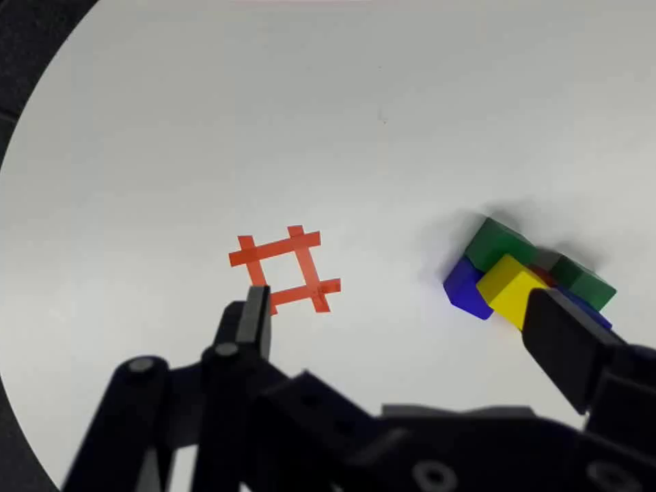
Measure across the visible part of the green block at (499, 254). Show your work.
Actual size ≈ 4.9 cm
Opposite edges: (489, 269), (515, 231)
Apparent size = √((515 - 489)² + (269 - 231)²) = 46 px
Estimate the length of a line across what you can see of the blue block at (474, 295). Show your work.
Actual size ≈ 6.4 cm
Opposite edges: (451, 272), (491, 312)
Apparent size = √((491 - 451)² + (312 - 272)²) = 57 px
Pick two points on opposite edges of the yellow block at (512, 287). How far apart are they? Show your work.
Actual size ≈ 5.3 cm
Opposite edges: (495, 311), (527, 269)
Apparent size = √((527 - 495)² + (311 - 269)²) = 53 px
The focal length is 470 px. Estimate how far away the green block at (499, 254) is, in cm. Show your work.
Distance = focal length · actual size / apparent size = 470 · 4.9 / 46 = 50.1 cm
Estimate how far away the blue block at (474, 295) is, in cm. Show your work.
Distance = focal length · actual size / apparent size = 470 · 6.4 / 57 = 52.8 cm
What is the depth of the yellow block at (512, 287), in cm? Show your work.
Distance = focal length · actual size / apparent size = 470 · 5.3 / 53 = 47.0 cm
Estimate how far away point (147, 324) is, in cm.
63.3
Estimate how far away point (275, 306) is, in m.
0.61
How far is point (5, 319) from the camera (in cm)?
64.7
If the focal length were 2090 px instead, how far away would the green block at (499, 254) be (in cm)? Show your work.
Distance = focal length · actual size / apparent size = 2090 · 4.9 / 46 = 222.6 cm
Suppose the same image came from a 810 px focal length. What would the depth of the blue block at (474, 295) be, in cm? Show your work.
Distance = focal length · actual size / apparent size = 810 · 6.4 / 57 = 90.9 cm
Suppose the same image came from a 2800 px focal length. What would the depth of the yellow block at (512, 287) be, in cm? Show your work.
Distance = focal length · actual size / apparent size = 2800 · 5.3 / 53 = 280.0 cm
